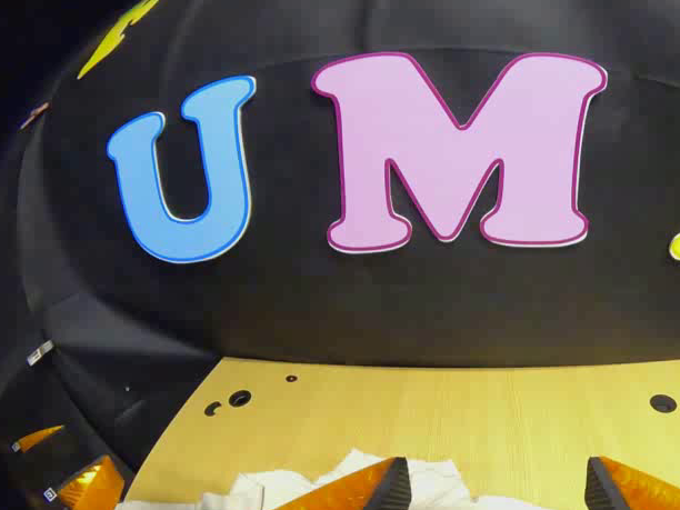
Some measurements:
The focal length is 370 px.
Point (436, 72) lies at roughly 32.2 cm from the camera.
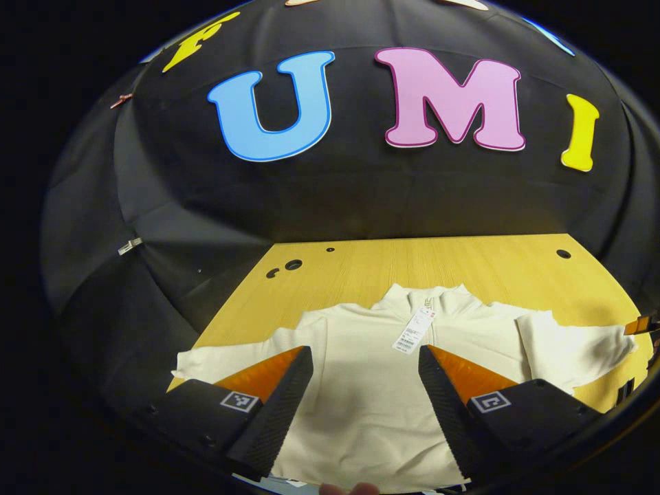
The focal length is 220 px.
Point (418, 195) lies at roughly 51.3 cm from the camera.
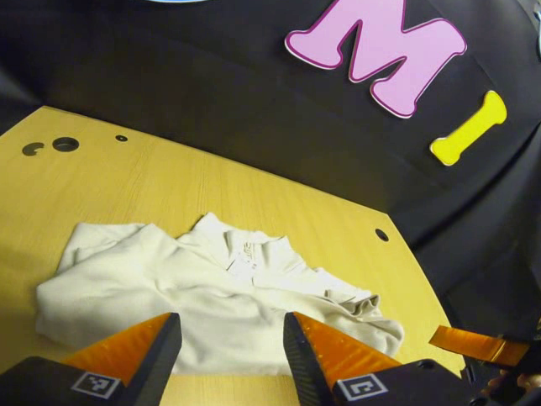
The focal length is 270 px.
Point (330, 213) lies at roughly 68.8 cm from the camera.
